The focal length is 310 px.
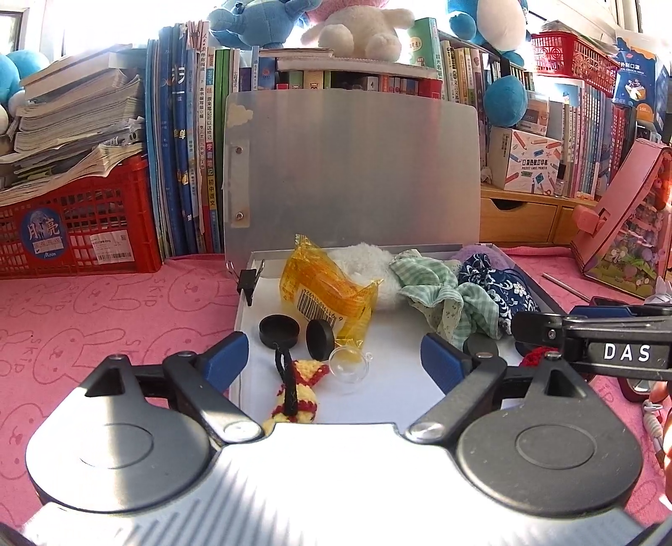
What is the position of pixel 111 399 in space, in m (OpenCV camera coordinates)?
(-0.058, 0.035, 0.060)

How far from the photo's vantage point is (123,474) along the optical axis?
3.8cm

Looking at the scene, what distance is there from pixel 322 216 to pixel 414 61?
10.85 inches

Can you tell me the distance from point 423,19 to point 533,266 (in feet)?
1.31

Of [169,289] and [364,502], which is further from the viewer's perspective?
[169,289]

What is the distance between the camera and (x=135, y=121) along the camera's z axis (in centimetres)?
26.5

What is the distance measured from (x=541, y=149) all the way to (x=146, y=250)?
0.59 metres

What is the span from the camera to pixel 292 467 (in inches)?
1.93

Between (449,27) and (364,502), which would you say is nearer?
(364,502)

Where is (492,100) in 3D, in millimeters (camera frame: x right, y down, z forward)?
(232, -241, 377)

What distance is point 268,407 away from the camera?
7.77 inches

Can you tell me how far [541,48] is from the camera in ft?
1.35

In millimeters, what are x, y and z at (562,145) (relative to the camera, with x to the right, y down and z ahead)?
(398, -207, 416)

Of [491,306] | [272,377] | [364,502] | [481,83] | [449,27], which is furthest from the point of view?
[481,83]

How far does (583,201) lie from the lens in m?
0.46

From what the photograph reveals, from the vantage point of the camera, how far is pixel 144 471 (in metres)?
0.04

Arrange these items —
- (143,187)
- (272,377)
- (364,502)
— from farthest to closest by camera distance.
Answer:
1. (143,187)
2. (272,377)
3. (364,502)

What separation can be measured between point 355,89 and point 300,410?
1.214ft

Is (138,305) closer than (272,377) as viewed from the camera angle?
No

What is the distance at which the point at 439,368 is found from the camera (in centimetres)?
11.6

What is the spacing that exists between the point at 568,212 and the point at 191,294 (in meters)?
0.60

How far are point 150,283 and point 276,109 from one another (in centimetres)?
25.2

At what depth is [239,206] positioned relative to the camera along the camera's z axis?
33.9 cm
